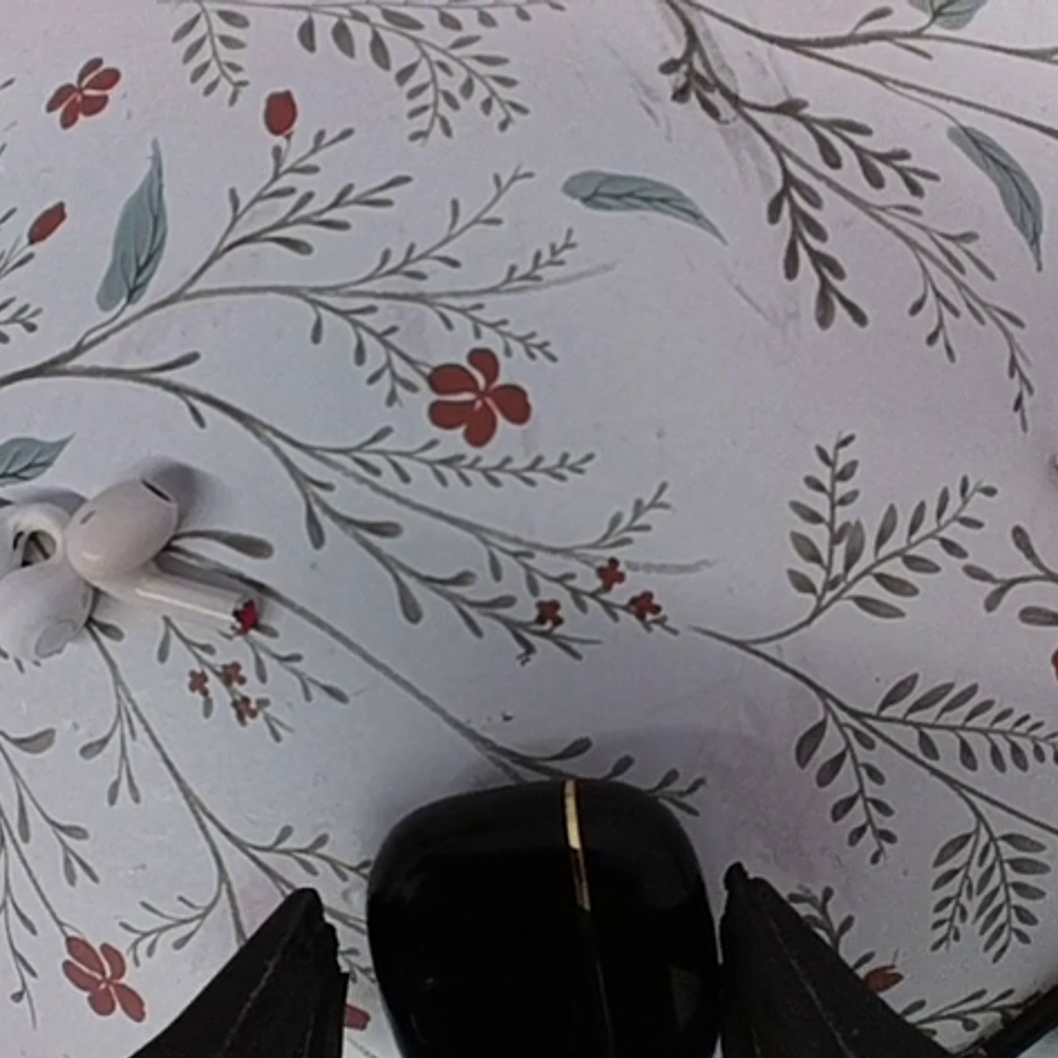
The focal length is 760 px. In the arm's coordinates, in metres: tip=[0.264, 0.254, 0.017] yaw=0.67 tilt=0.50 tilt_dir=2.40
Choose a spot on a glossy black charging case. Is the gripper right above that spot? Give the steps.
Glossy black charging case: at (542, 922)
Spot straight below the gripper: (527, 922)
Gap right in the image ≈ 0.004 m
Gap up in the image ≈ 0.006 m
Image right, in the arm's axes = (cos(yaw), sin(yaw)) = (cos(0.67), sin(0.67)) = (0.784, 0.621)
Image up, in the arm's axes = (-sin(yaw), cos(yaw)) = (-0.621, 0.784)
Move = gap right · image right + gap up · image up = 0.004 · (0.784, 0.621) + 0.006 · (-0.621, 0.784) = (-0.001, 0.007) m
Target = tip + move = (0.264, 0.254) + (-0.001, 0.007) = (0.263, 0.261) m
Distance to move = √((-0.001)² + 0.007²) = 0.007 m
Lined up (within 0.02 m)? 0.007 < 0.02, so yes
